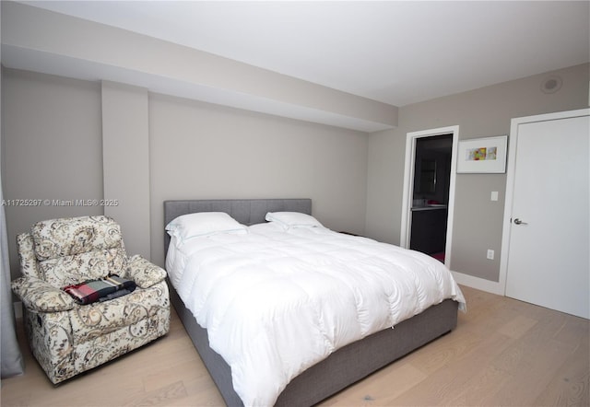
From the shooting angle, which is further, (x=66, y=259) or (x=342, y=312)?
(x=66, y=259)

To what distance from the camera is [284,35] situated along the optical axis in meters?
2.35

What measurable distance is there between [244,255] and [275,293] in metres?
0.70

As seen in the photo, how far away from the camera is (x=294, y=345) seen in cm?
140

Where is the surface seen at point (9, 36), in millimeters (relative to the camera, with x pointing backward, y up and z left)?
(-1920, 1133, 1932)

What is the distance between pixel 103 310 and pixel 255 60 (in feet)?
8.14

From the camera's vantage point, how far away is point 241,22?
2.19 metres

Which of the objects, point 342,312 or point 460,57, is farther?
point 460,57

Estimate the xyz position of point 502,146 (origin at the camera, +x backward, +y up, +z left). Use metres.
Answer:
(-3.24, 0.65, -2.38)

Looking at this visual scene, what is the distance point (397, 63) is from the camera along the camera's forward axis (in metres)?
2.84

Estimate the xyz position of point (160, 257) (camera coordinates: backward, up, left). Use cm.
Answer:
(-309, -59, 146)

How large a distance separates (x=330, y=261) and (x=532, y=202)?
2.54 metres

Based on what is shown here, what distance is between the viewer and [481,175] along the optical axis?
3453mm

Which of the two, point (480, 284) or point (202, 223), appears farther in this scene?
point (480, 284)

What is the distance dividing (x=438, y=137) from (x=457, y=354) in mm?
3656

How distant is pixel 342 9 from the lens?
2.00 meters

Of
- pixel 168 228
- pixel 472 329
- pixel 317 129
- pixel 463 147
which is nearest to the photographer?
pixel 472 329

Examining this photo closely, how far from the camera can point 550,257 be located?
2.96 metres

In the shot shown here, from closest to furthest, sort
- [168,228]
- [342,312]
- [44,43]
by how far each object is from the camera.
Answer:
1. [342,312]
2. [44,43]
3. [168,228]

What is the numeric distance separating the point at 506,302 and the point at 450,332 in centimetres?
121

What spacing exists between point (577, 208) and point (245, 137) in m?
3.59

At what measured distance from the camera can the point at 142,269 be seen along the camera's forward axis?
2221 millimetres

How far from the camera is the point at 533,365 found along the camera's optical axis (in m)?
2.02
